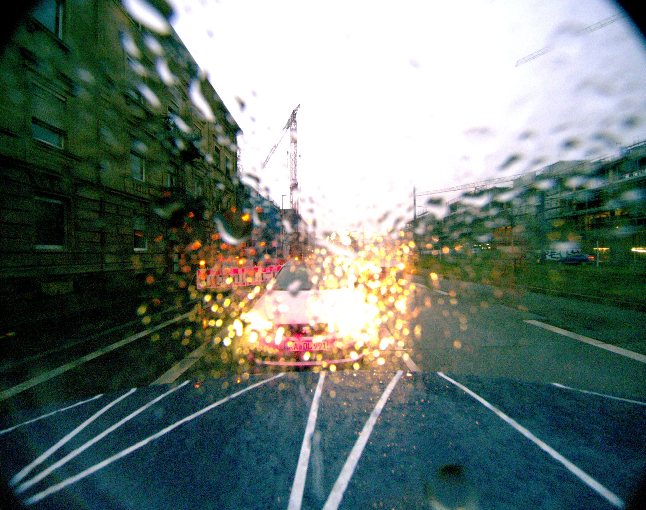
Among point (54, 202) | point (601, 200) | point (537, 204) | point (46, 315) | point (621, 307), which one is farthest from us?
point (537, 204)

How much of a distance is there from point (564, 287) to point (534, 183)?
55.8 metres

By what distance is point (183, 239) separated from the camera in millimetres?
15551

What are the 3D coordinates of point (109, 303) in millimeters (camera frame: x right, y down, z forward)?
(-7196, 1552, 7604)

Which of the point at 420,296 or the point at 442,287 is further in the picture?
the point at 442,287

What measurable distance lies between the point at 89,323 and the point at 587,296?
47.7 feet

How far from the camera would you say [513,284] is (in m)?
9.98

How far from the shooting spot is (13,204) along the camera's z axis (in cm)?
688

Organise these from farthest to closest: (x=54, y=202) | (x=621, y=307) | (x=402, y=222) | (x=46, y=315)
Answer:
(x=402, y=222) → (x=54, y=202) → (x=46, y=315) → (x=621, y=307)

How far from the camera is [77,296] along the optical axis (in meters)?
8.41

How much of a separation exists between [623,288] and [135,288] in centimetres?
2152

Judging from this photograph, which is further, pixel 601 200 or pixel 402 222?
pixel 601 200

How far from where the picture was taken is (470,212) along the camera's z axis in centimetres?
7085

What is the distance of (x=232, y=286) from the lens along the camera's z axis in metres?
10.8

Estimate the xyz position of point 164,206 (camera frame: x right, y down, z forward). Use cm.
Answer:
(-892, -284, 1270)

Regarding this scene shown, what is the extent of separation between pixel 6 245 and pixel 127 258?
3.99 metres

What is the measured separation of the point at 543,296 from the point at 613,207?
47546mm

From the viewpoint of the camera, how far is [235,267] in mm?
18550

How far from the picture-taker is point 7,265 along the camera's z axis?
265 inches

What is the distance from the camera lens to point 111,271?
32.5 feet

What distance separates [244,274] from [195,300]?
2.36 meters

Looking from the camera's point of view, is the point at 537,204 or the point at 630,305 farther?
the point at 537,204

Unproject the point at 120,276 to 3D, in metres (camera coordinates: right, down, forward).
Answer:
(-9.20, 0.85, 10.21)
